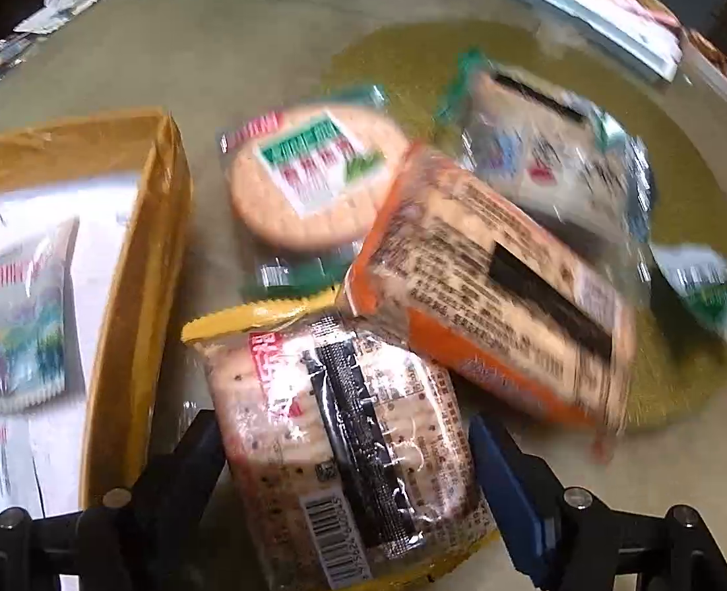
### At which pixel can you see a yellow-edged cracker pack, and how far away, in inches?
(346, 457), 4 inches

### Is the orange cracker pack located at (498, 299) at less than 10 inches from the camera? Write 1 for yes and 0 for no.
1

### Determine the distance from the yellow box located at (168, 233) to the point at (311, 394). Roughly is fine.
Around 3 inches.

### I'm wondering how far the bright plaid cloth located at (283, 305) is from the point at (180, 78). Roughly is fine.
I can't see the bright plaid cloth here.

